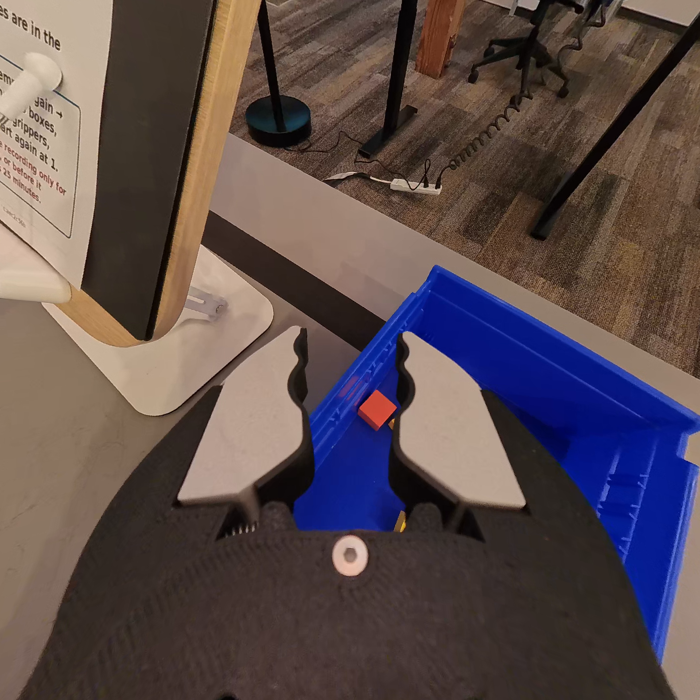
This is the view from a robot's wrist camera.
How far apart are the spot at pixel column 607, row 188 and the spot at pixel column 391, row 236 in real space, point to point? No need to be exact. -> 206 cm
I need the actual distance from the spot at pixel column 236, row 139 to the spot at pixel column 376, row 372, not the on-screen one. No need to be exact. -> 45 cm
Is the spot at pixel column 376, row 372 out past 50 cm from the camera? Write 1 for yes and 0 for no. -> 0
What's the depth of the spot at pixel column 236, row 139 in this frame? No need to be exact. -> 45 cm
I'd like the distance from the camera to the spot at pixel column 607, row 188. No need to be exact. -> 168 cm
